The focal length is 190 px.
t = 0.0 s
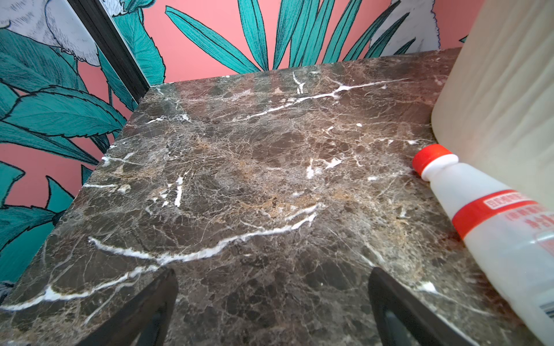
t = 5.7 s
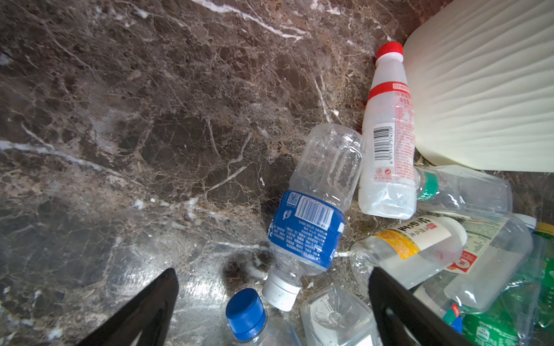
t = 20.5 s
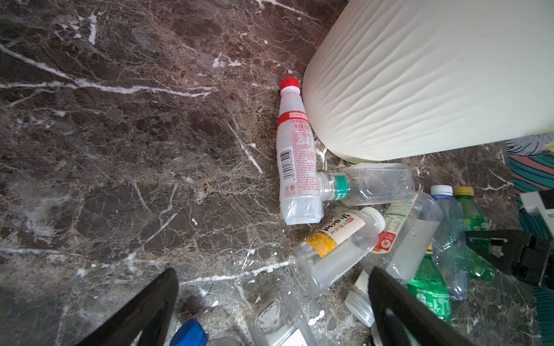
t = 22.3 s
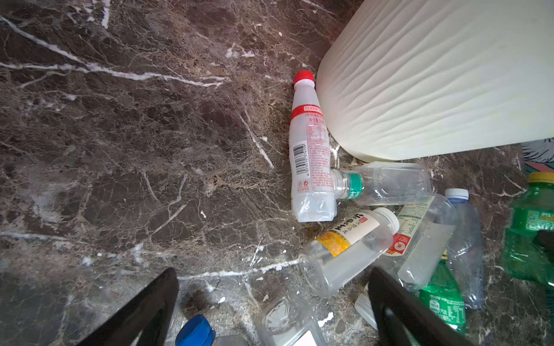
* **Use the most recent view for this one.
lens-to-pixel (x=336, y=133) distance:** 0.311 m
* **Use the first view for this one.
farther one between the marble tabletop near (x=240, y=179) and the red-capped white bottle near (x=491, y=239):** The marble tabletop
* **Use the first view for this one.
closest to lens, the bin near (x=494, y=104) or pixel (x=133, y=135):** The bin near (x=494, y=104)
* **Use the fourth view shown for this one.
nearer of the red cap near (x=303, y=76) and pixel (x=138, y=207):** Pixel (x=138, y=207)
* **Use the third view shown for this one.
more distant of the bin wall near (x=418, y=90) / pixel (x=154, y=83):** Pixel (x=154, y=83)
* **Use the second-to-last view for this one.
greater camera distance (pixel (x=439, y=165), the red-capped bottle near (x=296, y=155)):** Pixel (x=439, y=165)
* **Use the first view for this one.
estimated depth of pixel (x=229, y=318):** 0.142 m
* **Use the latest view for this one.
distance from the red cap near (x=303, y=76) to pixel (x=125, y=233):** 0.290 m
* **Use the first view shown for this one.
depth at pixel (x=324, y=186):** 0.203 m
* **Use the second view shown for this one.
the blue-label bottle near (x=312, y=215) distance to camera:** 0.162 m
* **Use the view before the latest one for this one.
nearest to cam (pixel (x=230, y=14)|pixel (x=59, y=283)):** Pixel (x=59, y=283)
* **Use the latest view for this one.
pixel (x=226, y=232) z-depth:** 0.242 m
